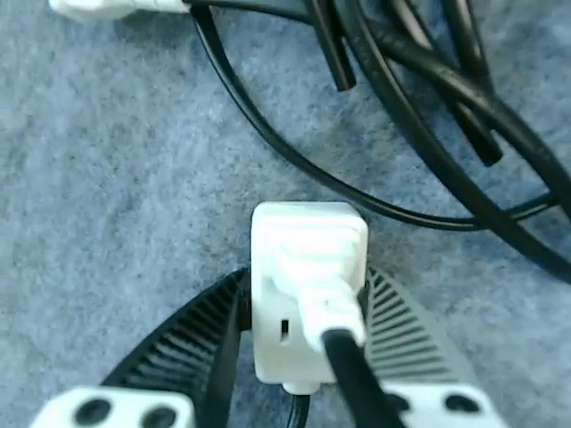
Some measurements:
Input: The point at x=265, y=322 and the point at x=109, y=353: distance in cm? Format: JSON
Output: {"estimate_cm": 8.0}
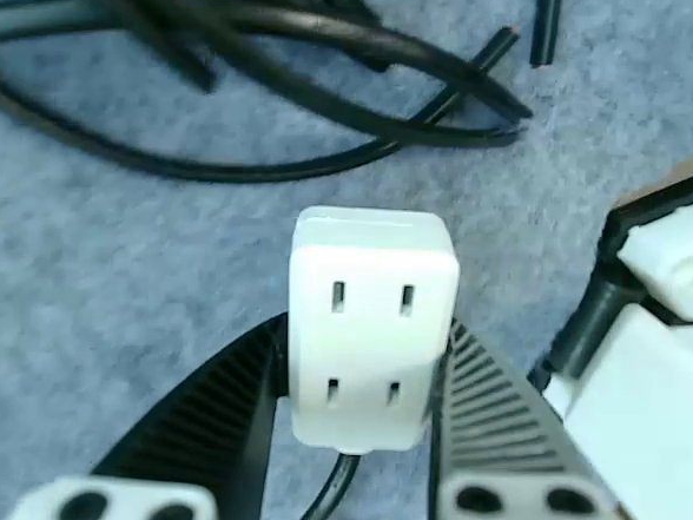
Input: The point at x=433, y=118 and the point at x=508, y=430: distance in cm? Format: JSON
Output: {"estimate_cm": 6.6}
